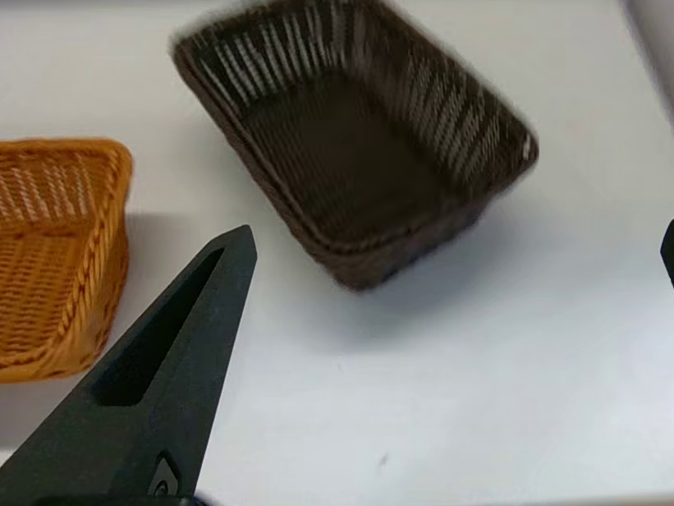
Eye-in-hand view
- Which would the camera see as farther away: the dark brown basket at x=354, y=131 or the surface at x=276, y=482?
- I think the dark brown basket at x=354, y=131.
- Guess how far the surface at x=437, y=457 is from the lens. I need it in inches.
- Looks like 14.1 in.
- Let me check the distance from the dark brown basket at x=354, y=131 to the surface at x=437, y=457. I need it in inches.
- Somewhere around 12.4 in.
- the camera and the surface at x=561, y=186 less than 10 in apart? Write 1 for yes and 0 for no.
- 0
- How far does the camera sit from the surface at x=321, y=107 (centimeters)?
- Approximately 54.9 cm.
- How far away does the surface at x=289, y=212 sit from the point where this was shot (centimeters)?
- I'd estimate 37.1 cm.
